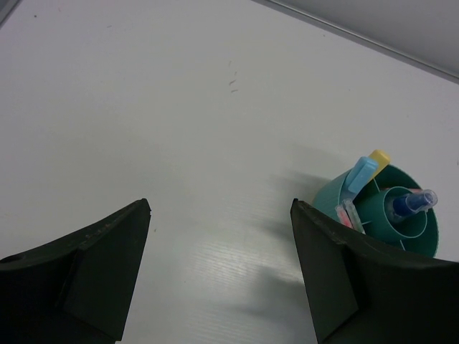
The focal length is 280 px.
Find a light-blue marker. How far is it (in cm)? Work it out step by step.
Location: (359, 175)
Endpoints: (343, 199), (371, 158)
Span in pixels = √((371 − 343)² + (199 − 158)²) = 50 px
Actual span ≈ 6.1 cm
Depth = focal length × actual span ÷ span in pixels = 280 × 6.1 ÷ 50 = 34.2 cm
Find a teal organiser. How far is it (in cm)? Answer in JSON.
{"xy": [414, 236], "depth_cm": 32.0}
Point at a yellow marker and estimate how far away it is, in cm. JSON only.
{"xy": [378, 155], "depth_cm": 34.0}
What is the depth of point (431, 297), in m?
0.051
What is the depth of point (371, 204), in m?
0.341
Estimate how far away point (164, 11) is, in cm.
49.4
